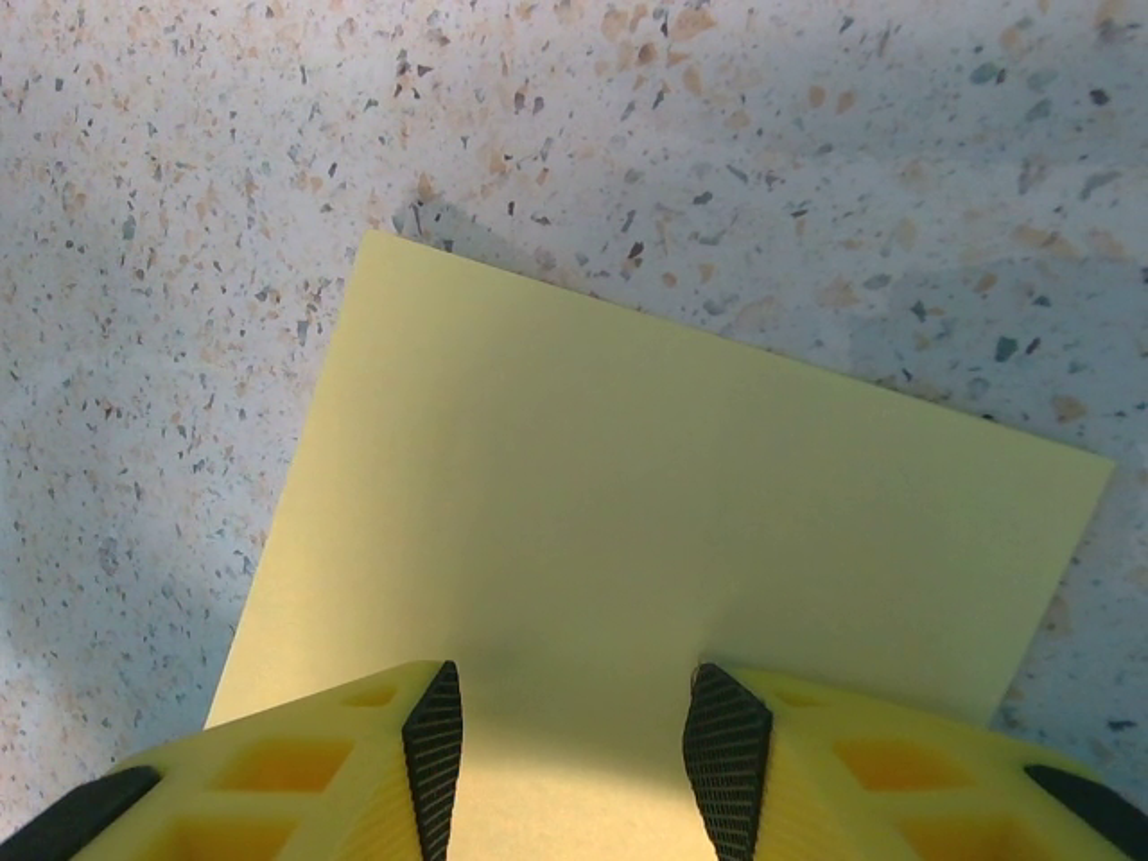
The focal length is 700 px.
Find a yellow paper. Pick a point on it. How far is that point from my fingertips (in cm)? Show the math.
Where the fingertips would meet: at (587, 698), depth ~ 9.3 cm
Yellow paper: at (567, 494), depth ~ 9.4 cm
Forward = object depth - fingertip depth = 9.4 - 9.3 = 0.1 cm
Right of the fingertips ~ -0.3 cm
Down from the fingertips ~ -2.7 cm
Distance = sqrt(forward**2 + right**2 + down**2) = sqrt(0.1**2 + (-0.3)**2 + (-2.7)**2) = 2.7 cm
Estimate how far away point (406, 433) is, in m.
0.104
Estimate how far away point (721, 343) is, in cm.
8.6
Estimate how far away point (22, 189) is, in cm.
15.9
